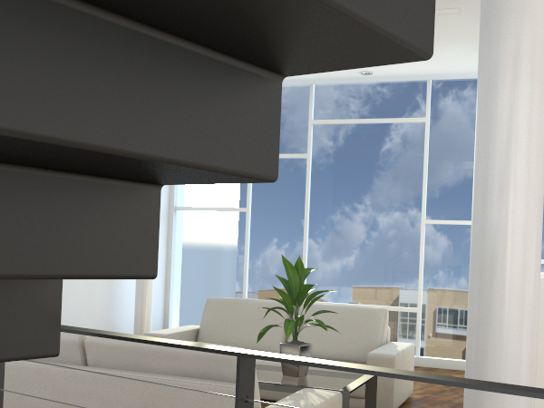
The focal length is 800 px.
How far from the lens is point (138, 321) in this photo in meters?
6.46

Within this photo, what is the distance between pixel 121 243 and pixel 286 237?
5.94 meters

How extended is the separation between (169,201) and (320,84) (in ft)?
5.76

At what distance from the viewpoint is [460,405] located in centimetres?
500

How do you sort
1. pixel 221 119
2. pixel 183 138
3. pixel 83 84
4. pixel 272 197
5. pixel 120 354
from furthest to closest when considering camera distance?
pixel 272 197, pixel 120 354, pixel 221 119, pixel 183 138, pixel 83 84

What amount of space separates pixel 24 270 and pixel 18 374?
1.84 meters

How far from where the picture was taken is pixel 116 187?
1318 millimetres

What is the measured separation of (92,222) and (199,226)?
20.5ft

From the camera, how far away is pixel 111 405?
2.71 m

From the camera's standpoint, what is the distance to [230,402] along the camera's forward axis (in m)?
2.58

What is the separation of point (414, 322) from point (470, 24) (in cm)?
263

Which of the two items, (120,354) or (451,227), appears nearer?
(120,354)

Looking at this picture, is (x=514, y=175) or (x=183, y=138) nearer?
(x=183, y=138)

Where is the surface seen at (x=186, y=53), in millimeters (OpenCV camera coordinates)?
(-116, -201, 1088)

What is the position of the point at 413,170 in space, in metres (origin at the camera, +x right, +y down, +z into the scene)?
(1.20, -0.28, 6.97)

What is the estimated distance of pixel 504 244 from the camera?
5.76ft

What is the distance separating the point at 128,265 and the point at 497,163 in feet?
2.83

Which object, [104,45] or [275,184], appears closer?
[104,45]

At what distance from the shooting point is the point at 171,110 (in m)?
1.06

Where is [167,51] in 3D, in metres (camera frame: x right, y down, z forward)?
(-0.14, -0.20, 1.06)

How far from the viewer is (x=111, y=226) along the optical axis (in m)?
1.31

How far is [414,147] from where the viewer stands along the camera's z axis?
6986mm

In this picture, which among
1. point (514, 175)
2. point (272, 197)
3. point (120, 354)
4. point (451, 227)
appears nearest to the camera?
point (514, 175)
